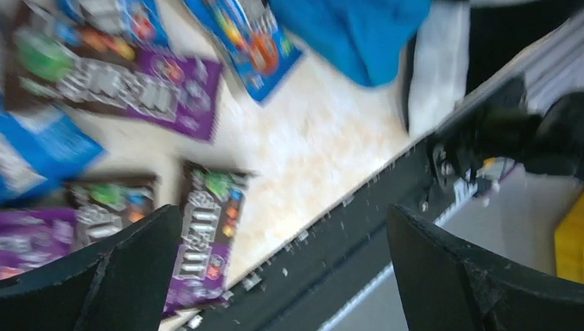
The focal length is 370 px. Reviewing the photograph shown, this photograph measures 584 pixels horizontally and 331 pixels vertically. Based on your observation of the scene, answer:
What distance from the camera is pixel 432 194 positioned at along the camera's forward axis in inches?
18.21

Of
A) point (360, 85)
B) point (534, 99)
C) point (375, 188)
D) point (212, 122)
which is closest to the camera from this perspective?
point (212, 122)

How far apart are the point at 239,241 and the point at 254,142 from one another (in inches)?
3.59

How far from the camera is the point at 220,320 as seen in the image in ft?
1.106

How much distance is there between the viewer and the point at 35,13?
0.193 m

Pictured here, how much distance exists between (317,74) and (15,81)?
0.744 feet

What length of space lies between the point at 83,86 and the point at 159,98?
4.7 centimetres

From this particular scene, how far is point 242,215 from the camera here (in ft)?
1.071

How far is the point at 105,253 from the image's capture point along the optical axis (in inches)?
3.56

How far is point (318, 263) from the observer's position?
388 millimetres

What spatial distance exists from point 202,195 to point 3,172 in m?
0.125

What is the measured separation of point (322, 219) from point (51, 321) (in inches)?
12.78

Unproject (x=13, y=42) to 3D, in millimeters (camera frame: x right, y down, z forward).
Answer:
(-148, -65, 188)

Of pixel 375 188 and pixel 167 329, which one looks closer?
pixel 167 329

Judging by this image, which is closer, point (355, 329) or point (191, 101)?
point (191, 101)

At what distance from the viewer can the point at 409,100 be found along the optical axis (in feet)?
1.260

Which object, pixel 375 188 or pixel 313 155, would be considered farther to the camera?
pixel 375 188

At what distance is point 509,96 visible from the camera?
0.501 meters

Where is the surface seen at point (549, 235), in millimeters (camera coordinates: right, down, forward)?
(478, 129, 690)

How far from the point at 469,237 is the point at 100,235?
0.488 metres

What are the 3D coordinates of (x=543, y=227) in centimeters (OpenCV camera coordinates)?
(45.4, 11.1, 67.0)

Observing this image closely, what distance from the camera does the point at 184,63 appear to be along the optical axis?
25.5 centimetres

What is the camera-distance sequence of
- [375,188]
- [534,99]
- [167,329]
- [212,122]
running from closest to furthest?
[212,122] < [167,329] < [375,188] < [534,99]
